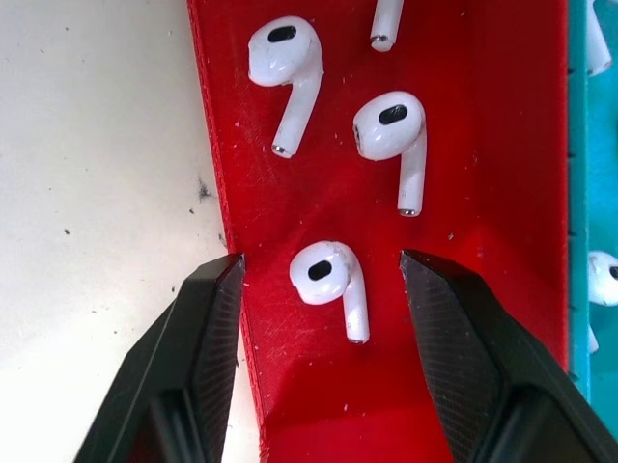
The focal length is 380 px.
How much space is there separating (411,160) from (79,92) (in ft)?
0.319

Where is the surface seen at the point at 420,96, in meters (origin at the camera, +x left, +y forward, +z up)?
(-0.034, 0.112, 0.040)

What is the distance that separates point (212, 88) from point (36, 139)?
0.177 feet

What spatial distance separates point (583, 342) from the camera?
0.261 ft

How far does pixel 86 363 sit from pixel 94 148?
0.068 metres

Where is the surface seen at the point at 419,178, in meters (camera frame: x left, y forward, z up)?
(-0.032, 0.109, 0.015)

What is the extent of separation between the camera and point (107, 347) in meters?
0.120

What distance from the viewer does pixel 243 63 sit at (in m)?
0.107

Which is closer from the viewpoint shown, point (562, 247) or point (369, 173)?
point (562, 247)

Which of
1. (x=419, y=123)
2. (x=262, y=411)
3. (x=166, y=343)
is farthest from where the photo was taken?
(x=262, y=411)

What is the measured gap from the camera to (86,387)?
0.395 feet

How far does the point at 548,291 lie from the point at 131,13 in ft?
0.419

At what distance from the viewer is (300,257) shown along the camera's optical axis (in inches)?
4.31

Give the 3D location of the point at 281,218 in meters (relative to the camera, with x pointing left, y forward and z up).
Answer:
(0.007, 0.115, 0.004)

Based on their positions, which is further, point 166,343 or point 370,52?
point 370,52

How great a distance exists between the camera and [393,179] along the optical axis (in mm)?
115

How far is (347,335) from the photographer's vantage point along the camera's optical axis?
11.8 cm

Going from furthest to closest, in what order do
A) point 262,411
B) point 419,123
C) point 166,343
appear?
point 262,411 > point 419,123 > point 166,343

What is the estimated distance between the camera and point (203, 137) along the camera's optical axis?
11.1 cm

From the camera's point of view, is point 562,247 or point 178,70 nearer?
point 562,247

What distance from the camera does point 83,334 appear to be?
0.389 feet

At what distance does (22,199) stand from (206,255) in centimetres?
5.7

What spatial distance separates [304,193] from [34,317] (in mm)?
92
